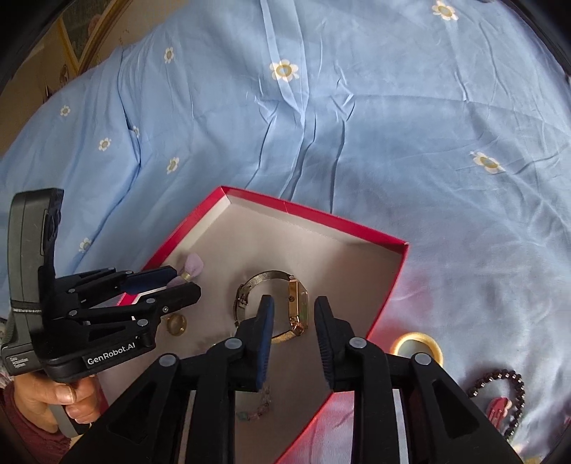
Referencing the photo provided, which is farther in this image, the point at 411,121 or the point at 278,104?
the point at 278,104

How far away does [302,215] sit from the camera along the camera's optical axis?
0.192 metres

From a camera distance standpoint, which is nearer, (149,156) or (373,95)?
(373,95)

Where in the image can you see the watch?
[286, 307]

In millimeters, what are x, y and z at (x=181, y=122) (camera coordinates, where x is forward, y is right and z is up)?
(408, -252, 285)

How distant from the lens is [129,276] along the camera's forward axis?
15.3 centimetres

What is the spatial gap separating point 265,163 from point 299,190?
99 mm

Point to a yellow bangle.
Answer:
(418, 344)

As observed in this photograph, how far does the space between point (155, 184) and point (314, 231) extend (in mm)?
429

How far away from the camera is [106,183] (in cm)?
45.8

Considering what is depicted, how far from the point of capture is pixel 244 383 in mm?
63

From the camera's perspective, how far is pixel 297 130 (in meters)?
0.316

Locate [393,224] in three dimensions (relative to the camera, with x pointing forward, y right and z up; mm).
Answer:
(178, 90, 18)

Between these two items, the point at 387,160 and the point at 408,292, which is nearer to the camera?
the point at 408,292

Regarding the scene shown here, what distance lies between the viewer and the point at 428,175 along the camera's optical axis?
0.611 feet

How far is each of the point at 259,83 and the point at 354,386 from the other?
40.4 cm

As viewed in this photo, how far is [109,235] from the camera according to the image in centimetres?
39.6

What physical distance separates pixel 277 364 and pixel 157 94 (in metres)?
0.634

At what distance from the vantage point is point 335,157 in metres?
0.247
